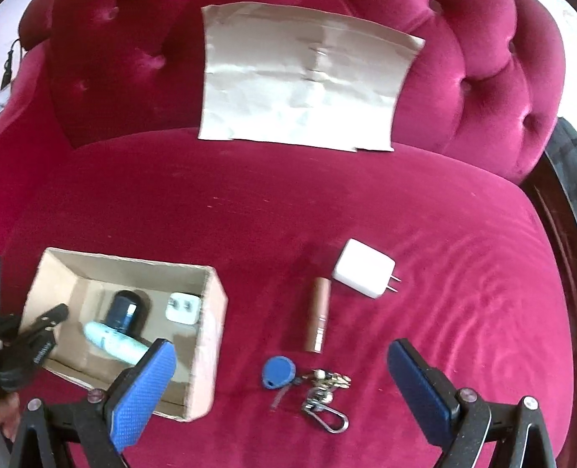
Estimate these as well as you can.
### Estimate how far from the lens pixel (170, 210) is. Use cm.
Roughly 30.1 centimeters

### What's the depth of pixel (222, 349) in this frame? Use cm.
Roughly 21.9 centimeters

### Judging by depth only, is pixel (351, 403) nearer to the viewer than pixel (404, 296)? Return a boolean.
True

